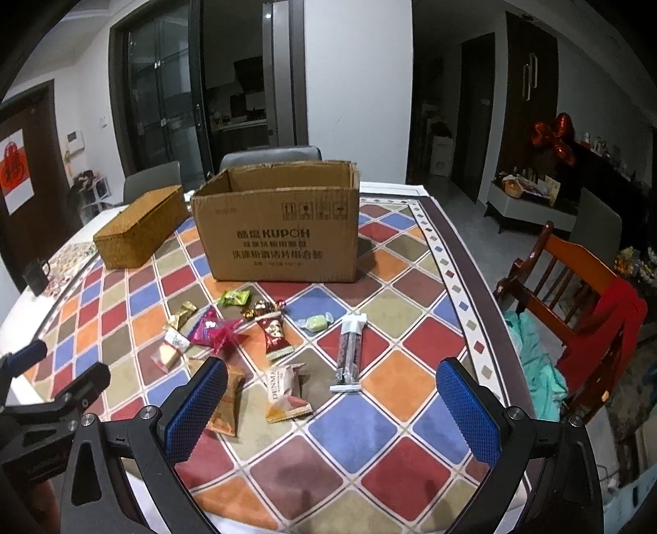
How far from the camera would you say pixel (x=266, y=258) is, in cm?
Answer: Maybe 35.3cm.
How far from the camera would you say pixel (x=453, y=258) is, in cm?
Answer: Maybe 42.7cm.
How far from the camera would you say pixel (x=305, y=392) is, in cm?
Answer: Maybe 25.2cm.
